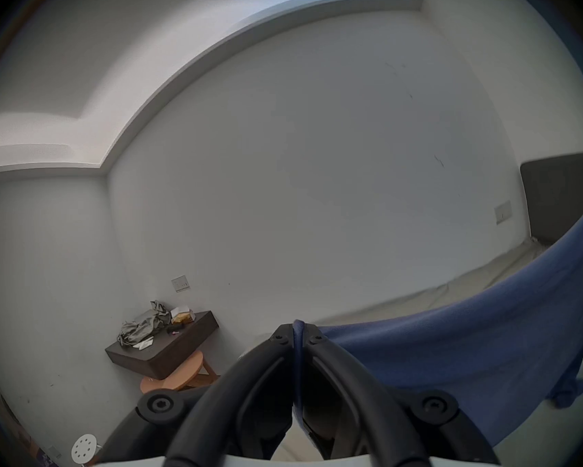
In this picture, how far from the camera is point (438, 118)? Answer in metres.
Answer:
0.727 m
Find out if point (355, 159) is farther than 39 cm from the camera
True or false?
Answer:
True
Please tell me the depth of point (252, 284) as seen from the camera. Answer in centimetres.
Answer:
110.4 cm
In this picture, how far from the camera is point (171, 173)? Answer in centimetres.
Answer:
116.1 cm
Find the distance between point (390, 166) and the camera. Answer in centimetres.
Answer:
84.1 cm
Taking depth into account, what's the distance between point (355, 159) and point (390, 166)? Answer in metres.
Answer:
0.176 m
